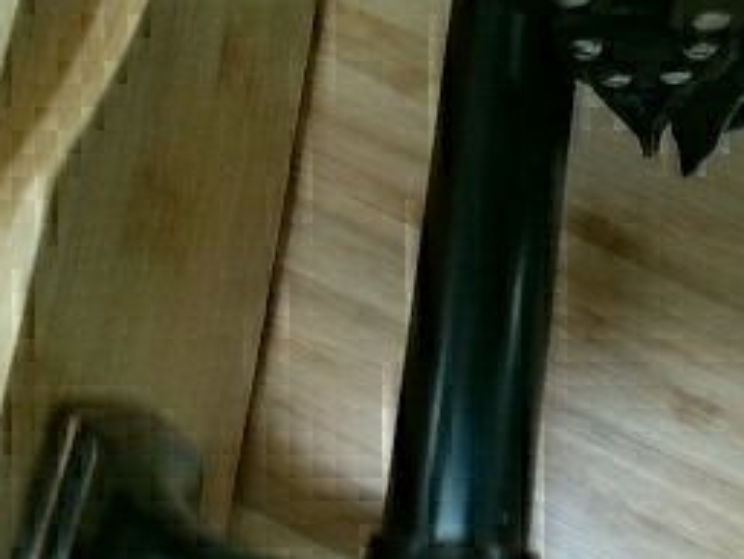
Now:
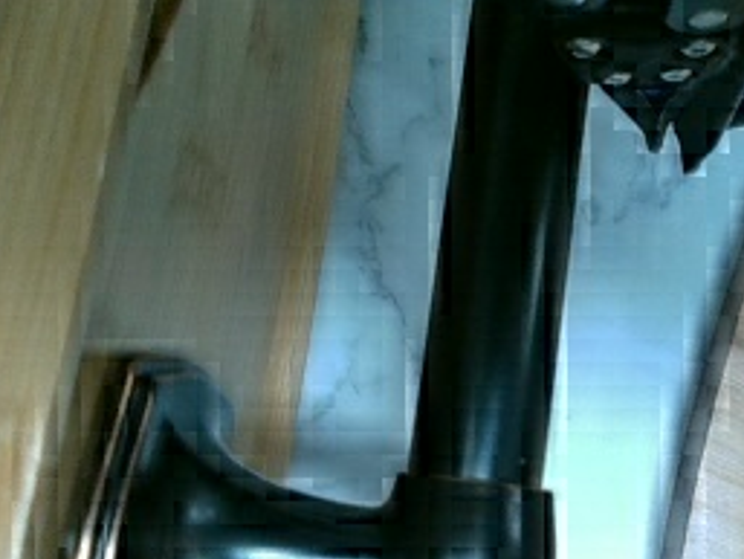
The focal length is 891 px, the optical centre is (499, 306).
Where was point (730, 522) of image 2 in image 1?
out of view
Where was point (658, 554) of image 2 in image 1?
out of view
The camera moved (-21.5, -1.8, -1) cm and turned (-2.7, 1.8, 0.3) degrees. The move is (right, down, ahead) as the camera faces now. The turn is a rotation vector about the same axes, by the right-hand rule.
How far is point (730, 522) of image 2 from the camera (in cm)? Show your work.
Match in image 1: out of view, so can't triangulate
Estimated depth ≈ 21.2 cm
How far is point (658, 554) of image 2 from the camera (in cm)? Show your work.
Match in image 1: out of view, so can't triangulate
Estimated depth ≈ 22.3 cm
